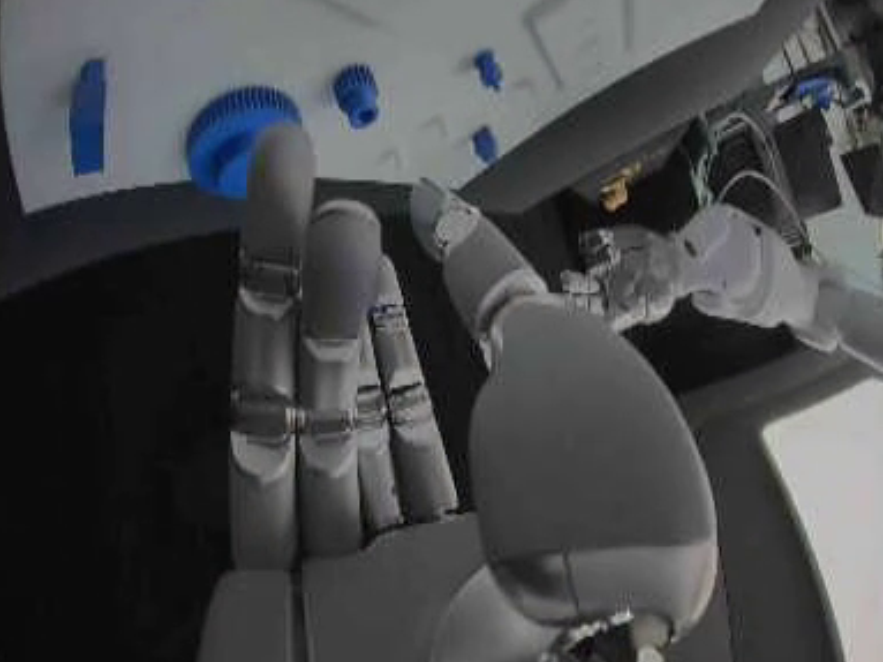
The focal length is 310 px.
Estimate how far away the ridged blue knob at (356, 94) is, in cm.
13.3
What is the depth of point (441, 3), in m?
0.115
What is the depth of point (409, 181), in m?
0.286
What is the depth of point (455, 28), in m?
0.133
